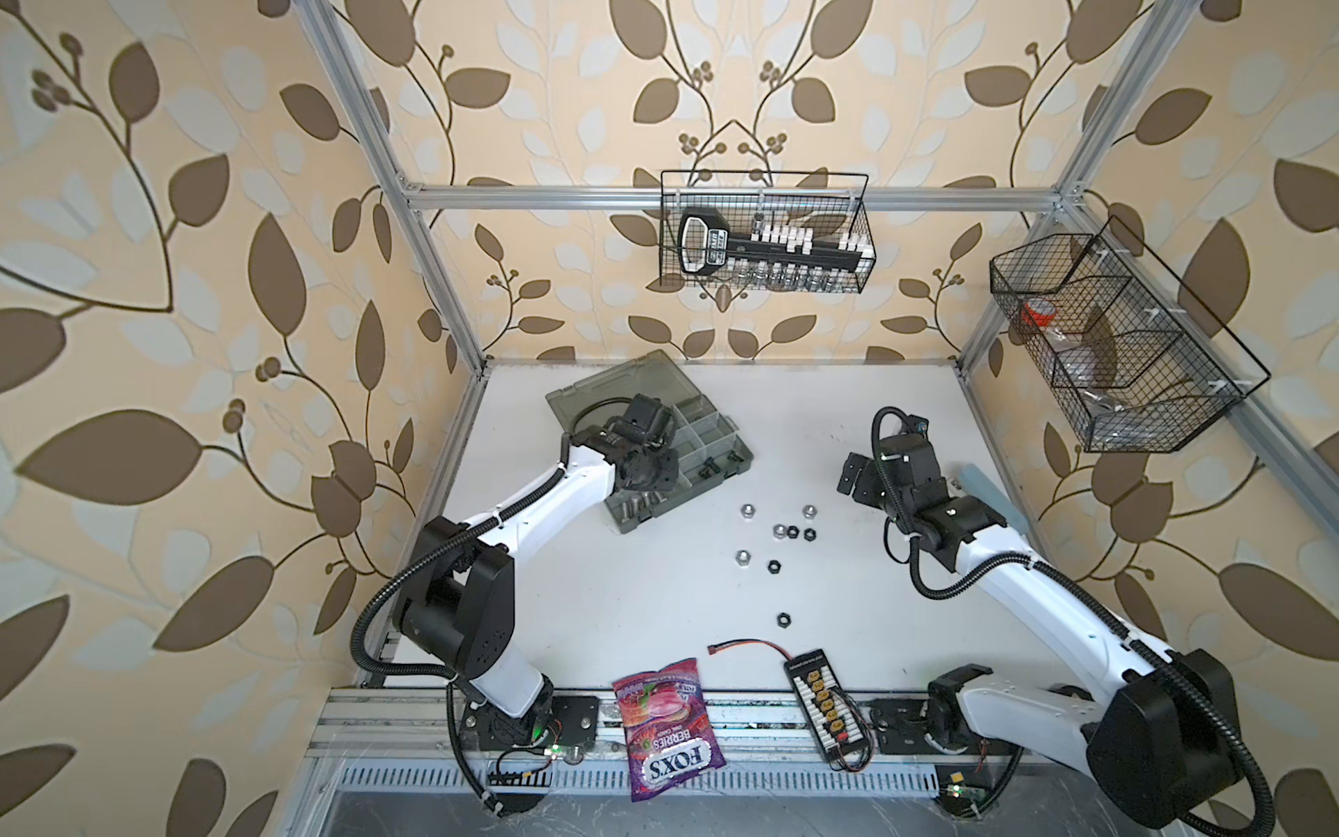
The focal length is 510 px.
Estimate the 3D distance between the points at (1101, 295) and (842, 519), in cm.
54.8
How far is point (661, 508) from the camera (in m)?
0.967
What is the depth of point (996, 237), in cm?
99.9
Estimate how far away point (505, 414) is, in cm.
117.3
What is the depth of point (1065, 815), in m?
0.684
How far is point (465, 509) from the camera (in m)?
0.995
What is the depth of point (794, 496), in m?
0.983
